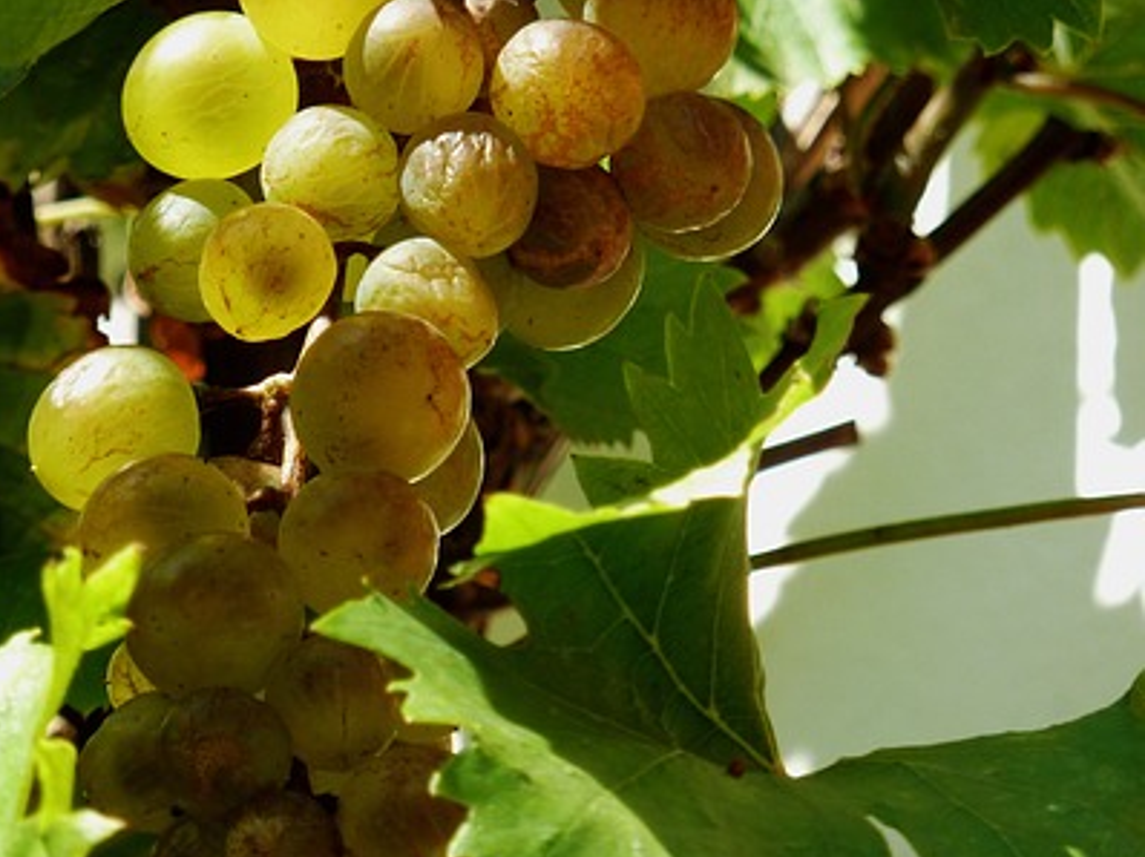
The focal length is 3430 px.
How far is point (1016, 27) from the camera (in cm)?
42.1
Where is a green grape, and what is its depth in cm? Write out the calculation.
Pixel: (381, 395)
Edges: (292, 398), (470, 395)
Size in the image = sqrt((470 - 292)^2 + (398 - 395)^2) = 178 px
Actual size: about 1.7 cm
Depth = focal length * actual size / size in the image = 3430 * 1.7 / 178 = 32.8 cm
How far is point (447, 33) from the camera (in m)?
0.348
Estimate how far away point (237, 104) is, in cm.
35.5
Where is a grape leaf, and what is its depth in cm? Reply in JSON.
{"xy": [628, 743], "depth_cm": 34.4}
